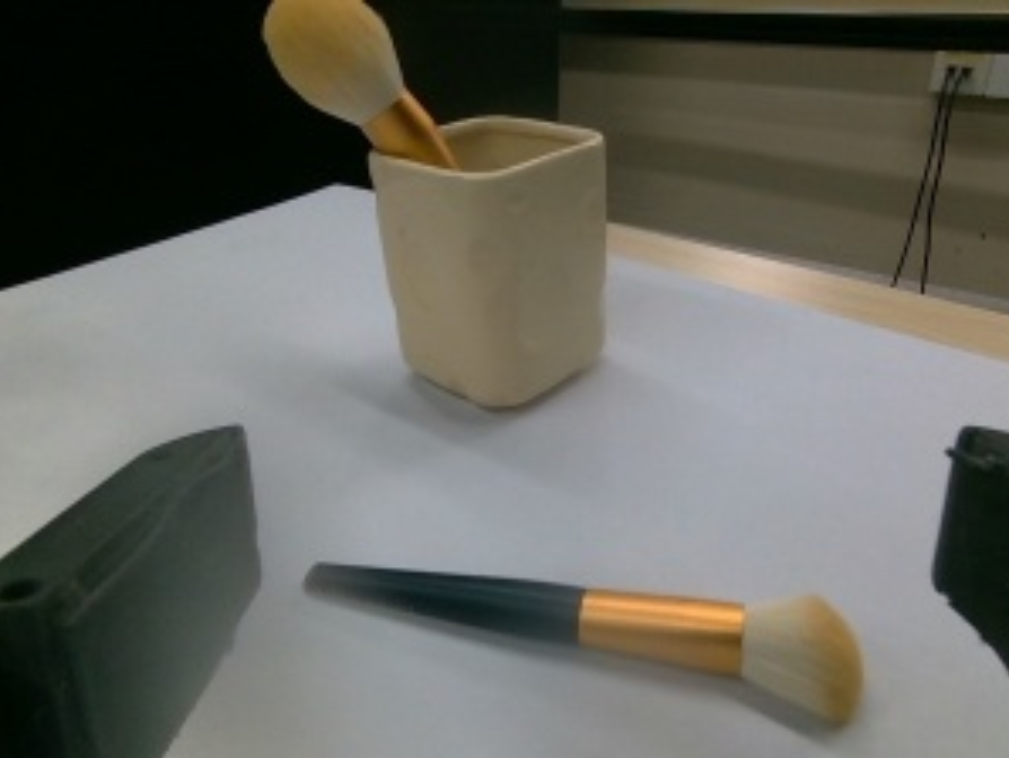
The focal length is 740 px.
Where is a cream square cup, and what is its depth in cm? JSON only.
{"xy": [492, 228], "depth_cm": 27.9}
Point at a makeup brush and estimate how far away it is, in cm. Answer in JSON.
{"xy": [777, 644], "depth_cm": 19.5}
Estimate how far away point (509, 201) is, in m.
0.277
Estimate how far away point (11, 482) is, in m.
0.308
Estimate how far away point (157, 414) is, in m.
0.349
